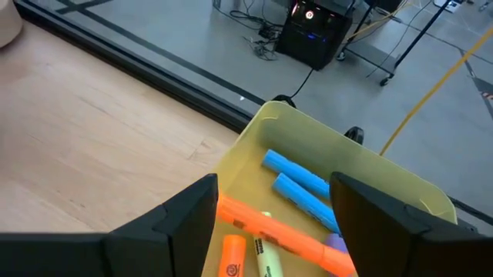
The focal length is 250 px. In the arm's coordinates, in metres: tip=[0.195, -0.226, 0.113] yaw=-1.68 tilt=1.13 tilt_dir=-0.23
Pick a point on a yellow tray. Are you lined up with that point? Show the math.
Yellow tray: at (400, 188)
Where the gripper would land if lowered vertically: (228, 258)
Gap right in the picture ≈ 0.161 m
Gap up in the picture ≈ 0.069 m
Picture right, in the arm's axes = (cos(yaw), sin(yaw)) = (cos(-1.68), sin(-1.68)) = (-0.109, -0.994)
Picture up, in the arm's axes = (-sin(yaw), cos(yaw)) = (0.994, -0.109)
Move = gap right * picture right + gap up * picture up = 0.161 * (-0.109, -0.994) + 0.069 * (0.994, -0.109) = (0.051, -0.168) m
New position = tip + move = (0.195, -0.226) + (0.051, -0.168) = (0.246, -0.394) m
Length of the move = sqrt(0.051^2 + (-0.168)^2) = 0.176 m
Lined up (within 0.02 m)? 0.176 >= 0.02, so no
